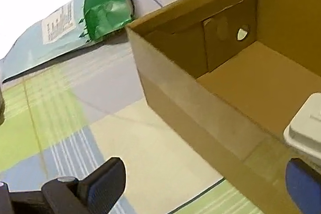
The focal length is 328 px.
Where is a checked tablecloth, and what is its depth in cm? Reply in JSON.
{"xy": [60, 128], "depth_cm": 41.4}
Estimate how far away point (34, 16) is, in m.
1.30
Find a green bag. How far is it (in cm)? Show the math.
Location: (104, 10)
Opposite edges: (83, 20), (132, 0)
Apparent span = √((132 − 83)² + (20 − 0)²) = 53 px
Physical span ≈ 9.0 cm
Depth = focal length × physical span / apparent span = 328 × 9.0 / 53 = 55.7 cm
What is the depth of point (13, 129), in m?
0.42
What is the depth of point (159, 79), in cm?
34.2
